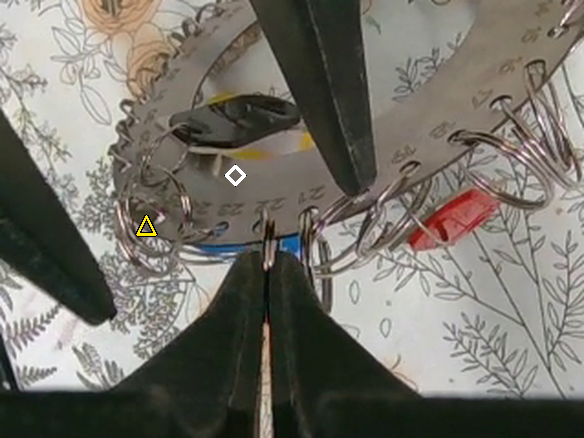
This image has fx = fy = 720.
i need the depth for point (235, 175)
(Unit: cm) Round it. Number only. 18
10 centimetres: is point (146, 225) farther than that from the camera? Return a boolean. true
